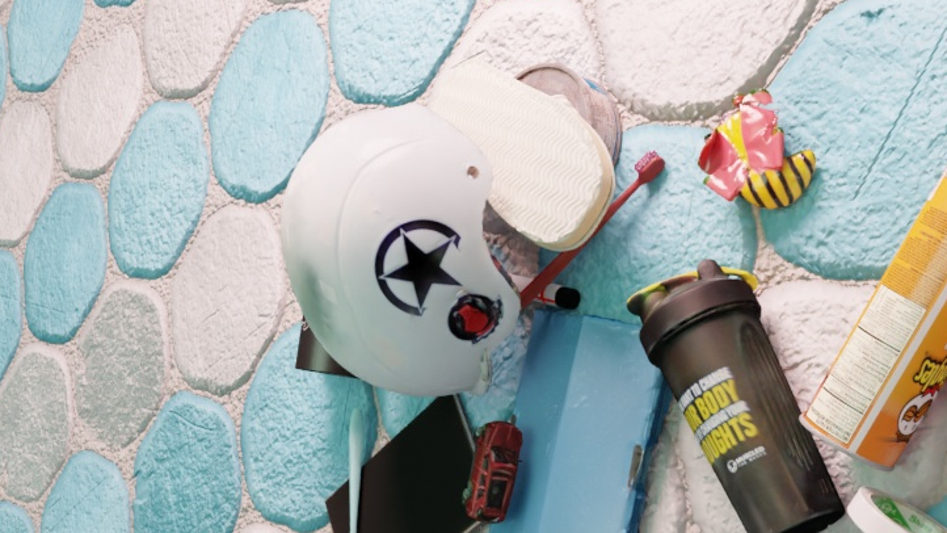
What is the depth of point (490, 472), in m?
1.041
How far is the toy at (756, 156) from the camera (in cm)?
94.4
